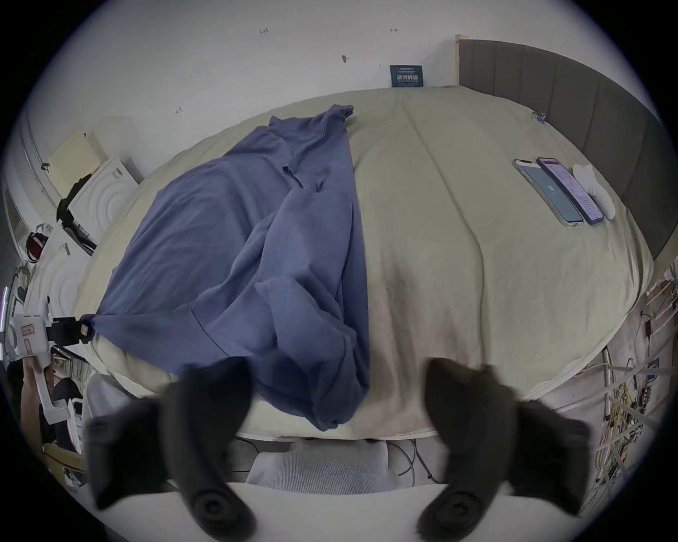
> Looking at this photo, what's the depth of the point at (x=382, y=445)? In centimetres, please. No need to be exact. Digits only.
10
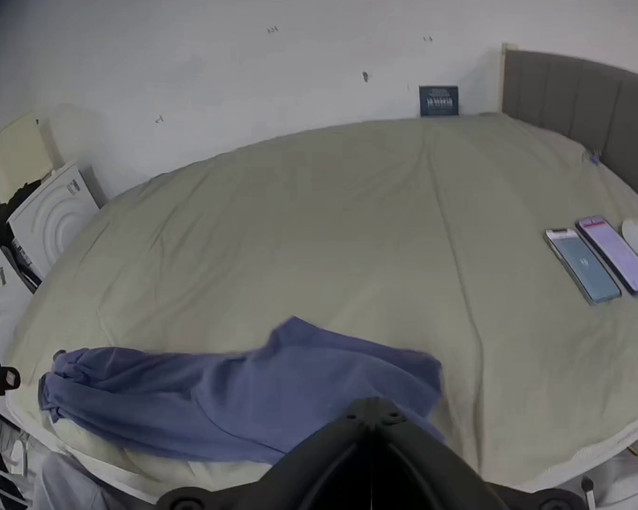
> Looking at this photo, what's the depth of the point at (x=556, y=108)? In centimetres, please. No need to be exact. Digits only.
51
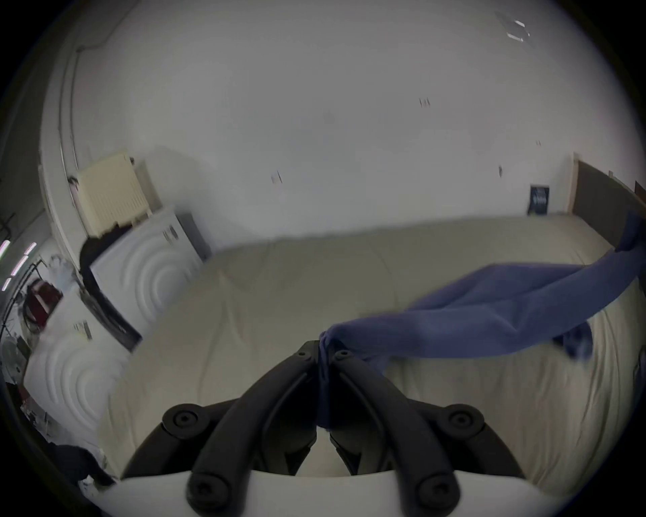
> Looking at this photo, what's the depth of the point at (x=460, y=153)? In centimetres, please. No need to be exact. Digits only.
39
